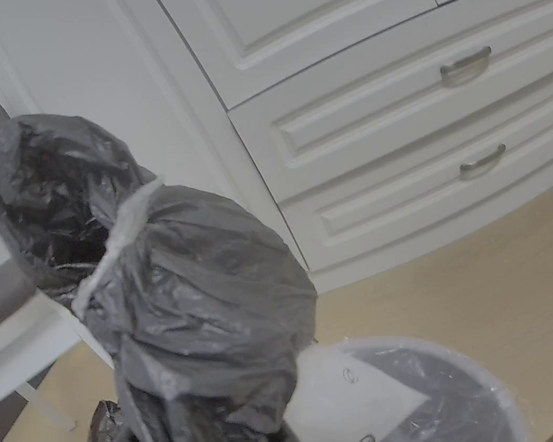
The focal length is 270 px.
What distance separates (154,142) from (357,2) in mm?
414

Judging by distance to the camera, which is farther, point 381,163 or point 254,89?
point 381,163

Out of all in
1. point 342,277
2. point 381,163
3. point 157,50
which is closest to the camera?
point 157,50

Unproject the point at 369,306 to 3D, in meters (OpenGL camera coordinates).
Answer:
(0.193, -0.172, -0.556)

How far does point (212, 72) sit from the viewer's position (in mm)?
394

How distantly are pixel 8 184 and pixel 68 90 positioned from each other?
0.512 meters

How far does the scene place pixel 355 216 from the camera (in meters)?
0.529

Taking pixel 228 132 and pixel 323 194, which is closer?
pixel 228 132

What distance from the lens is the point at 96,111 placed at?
40.5 cm

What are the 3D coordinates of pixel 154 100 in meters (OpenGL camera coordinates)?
(-0.201, 0.208, -0.407)

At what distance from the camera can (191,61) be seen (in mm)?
383

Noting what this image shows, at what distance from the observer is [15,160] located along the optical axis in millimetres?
48

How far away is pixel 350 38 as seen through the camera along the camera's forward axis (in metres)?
0.377

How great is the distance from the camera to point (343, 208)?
1.711ft

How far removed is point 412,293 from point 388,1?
0.509m

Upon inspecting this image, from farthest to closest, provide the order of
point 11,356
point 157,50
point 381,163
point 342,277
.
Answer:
1. point 342,277
2. point 381,163
3. point 157,50
4. point 11,356

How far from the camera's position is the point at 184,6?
1.110ft

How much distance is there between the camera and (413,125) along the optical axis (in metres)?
0.433

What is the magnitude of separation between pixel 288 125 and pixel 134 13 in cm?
31.9

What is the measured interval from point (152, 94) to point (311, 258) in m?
0.440

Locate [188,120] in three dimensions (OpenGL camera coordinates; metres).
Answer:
(-0.143, 0.172, -0.430)

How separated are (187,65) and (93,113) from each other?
0.206 metres

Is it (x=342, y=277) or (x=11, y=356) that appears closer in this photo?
(x=11, y=356)
